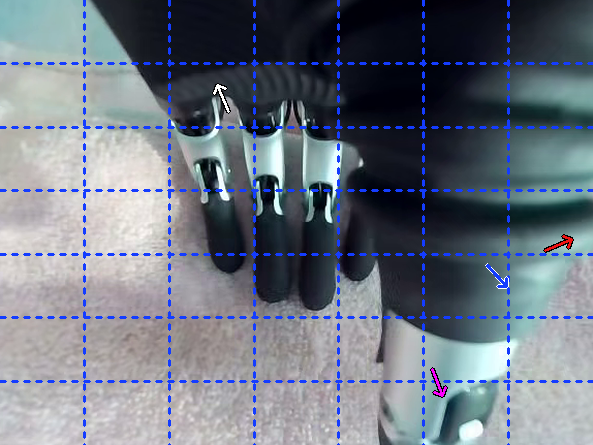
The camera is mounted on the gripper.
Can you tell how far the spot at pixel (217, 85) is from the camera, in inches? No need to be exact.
Approximately 3 inches.
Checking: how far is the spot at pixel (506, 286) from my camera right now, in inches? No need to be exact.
Close to 2 inches.
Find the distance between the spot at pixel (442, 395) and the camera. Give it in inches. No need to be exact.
Roughly 3 inches.
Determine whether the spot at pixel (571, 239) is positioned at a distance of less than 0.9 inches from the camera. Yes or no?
no
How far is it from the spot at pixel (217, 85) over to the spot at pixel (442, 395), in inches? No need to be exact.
roughly 4 inches
